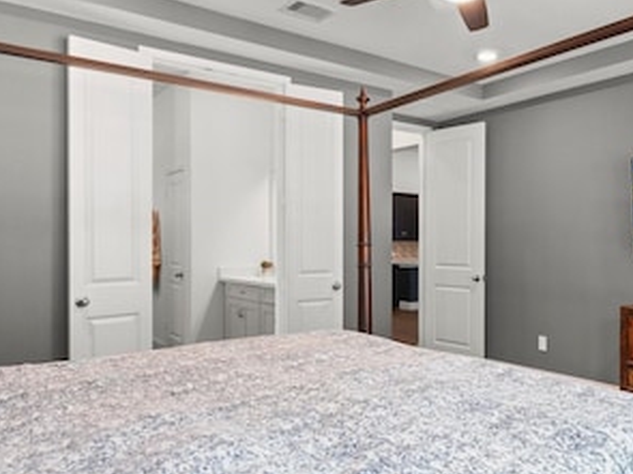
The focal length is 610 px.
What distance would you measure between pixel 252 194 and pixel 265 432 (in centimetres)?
473

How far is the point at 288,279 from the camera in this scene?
418cm

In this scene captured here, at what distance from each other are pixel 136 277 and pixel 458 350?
2874mm

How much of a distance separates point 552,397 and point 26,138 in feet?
9.86

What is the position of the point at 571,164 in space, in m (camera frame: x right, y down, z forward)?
(1.98, -0.57, 4.40)

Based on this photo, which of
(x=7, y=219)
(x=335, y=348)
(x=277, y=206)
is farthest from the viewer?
(x=277, y=206)

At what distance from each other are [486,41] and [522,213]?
1578mm

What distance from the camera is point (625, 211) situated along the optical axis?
4.00 m

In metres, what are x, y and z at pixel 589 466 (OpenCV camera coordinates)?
(0.52, 0.44, 1.08)

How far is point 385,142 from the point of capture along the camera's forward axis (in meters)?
4.57

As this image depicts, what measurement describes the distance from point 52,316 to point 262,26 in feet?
6.67

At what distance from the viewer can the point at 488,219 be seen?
5.15 meters

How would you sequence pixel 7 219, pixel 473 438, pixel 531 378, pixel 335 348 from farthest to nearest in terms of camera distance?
pixel 7 219 → pixel 335 348 → pixel 531 378 → pixel 473 438

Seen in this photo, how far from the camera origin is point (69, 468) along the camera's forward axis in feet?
4.07

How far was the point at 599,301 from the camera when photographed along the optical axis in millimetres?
4174

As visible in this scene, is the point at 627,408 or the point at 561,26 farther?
the point at 561,26

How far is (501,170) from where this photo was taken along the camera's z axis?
199 inches

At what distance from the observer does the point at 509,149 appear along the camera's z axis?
497 centimetres

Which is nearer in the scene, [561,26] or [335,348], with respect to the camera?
[335,348]

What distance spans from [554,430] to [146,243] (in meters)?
2.82

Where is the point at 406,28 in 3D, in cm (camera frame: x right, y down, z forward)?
(58, -129, 373)

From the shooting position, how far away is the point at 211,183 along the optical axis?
5.70 m

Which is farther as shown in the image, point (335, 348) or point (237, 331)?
point (237, 331)
